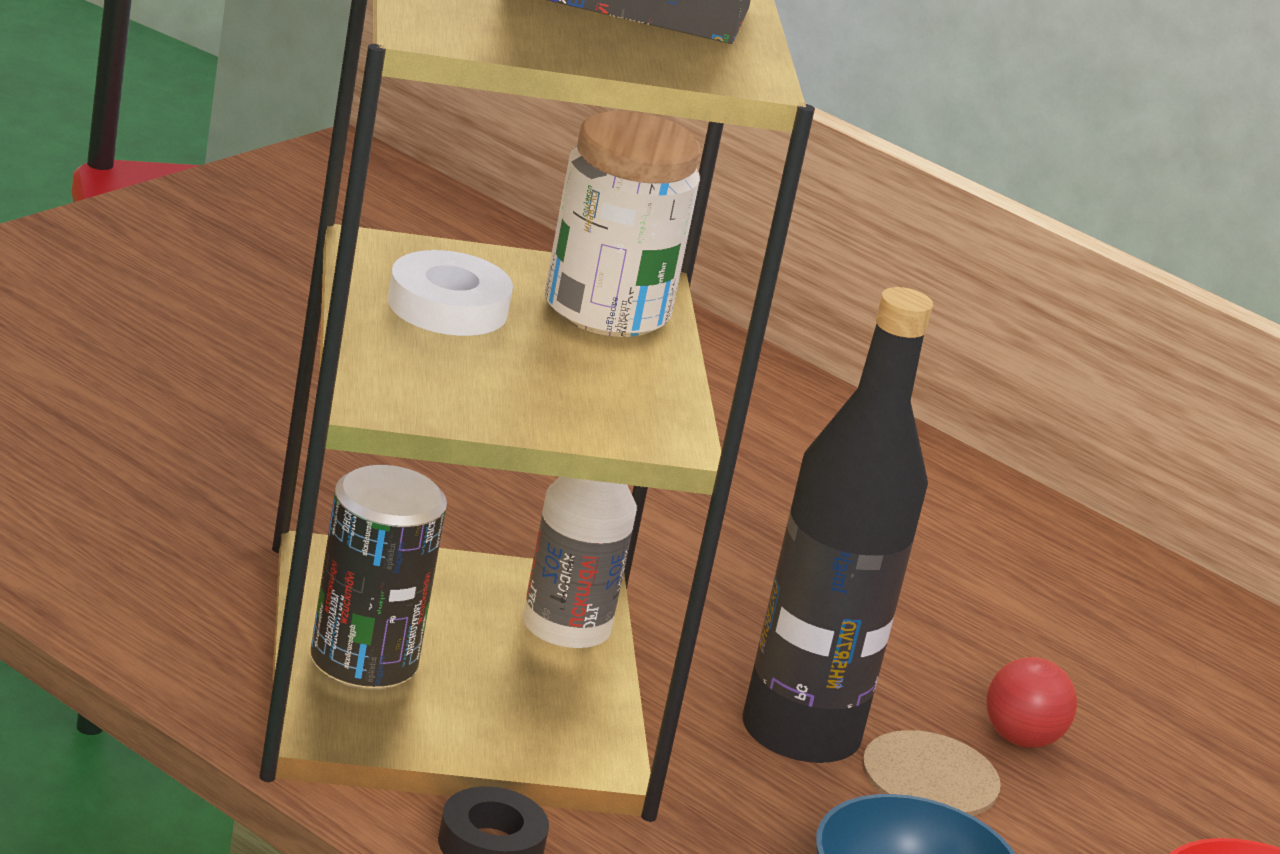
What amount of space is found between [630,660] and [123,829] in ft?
4.146

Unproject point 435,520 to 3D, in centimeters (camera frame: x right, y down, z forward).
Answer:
(-11.9, 5.5, 182.7)

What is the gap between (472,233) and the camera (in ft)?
8.164

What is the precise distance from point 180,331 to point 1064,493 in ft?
2.138

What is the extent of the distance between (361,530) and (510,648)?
16.6 cm

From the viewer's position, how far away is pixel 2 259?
230.4cm

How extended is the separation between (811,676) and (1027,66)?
234.4 centimetres

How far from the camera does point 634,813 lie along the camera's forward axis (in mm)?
1832

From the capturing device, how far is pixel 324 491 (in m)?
2.095

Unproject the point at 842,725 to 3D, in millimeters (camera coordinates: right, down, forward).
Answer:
(123, 182, 1908)

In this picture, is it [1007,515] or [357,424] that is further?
[1007,515]

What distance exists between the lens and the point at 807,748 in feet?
6.267

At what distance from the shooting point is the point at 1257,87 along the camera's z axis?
3.953 m

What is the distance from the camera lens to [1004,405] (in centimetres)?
229.2

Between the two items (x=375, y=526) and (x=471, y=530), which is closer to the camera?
(x=375, y=526)

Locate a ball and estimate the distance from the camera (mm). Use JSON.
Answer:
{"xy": [1031, 702], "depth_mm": 1940}

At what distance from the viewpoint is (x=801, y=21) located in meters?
4.263

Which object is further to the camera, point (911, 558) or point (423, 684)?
point (911, 558)

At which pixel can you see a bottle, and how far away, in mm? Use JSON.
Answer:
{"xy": [844, 554], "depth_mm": 1845}
